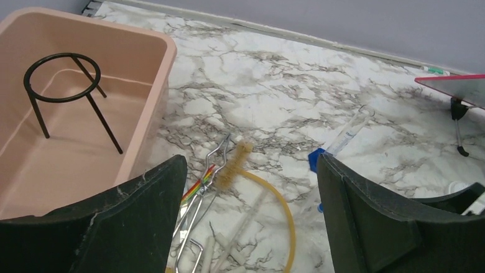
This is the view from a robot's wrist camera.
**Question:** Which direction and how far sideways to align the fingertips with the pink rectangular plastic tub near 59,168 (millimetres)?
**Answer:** 297mm to the left

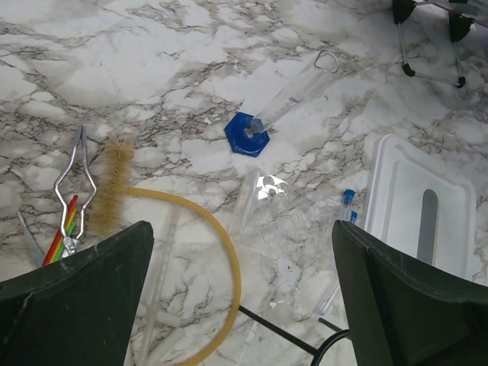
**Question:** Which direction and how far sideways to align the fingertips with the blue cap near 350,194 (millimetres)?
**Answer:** 129mm to the right

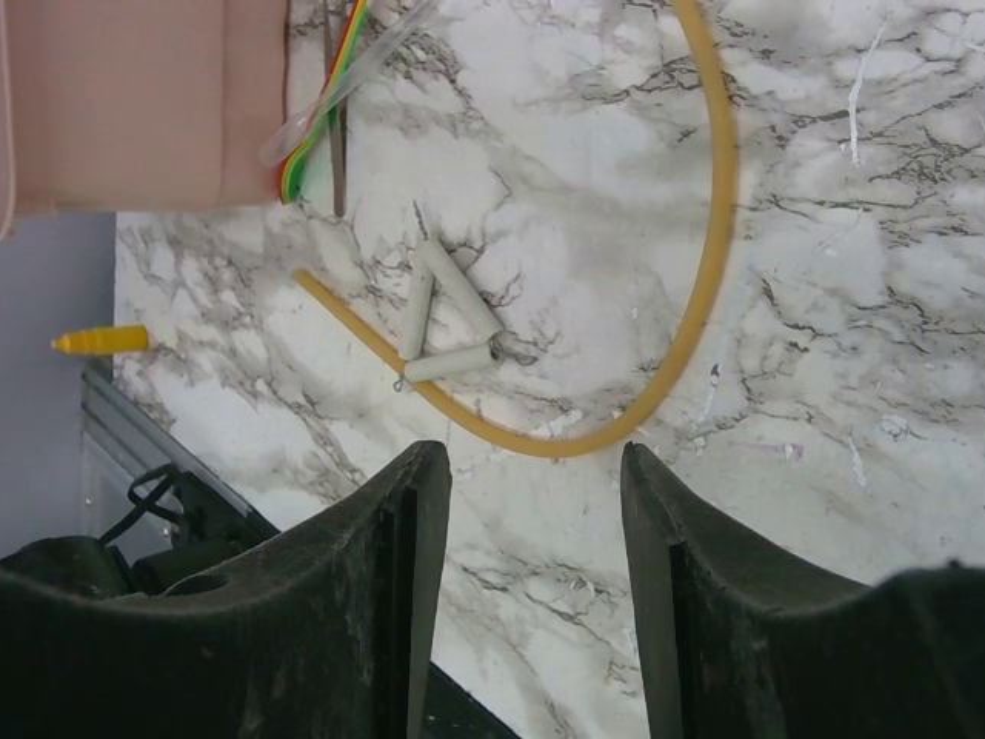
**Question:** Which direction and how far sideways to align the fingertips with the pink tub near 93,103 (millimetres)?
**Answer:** 191mm to the left

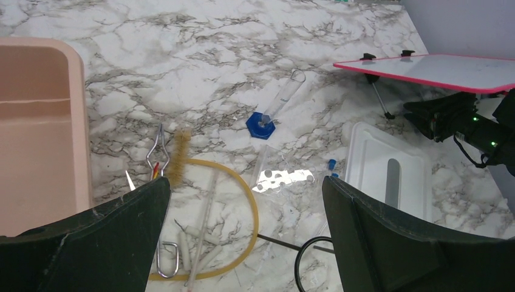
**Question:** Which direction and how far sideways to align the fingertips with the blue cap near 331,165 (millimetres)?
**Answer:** 151mm to the right

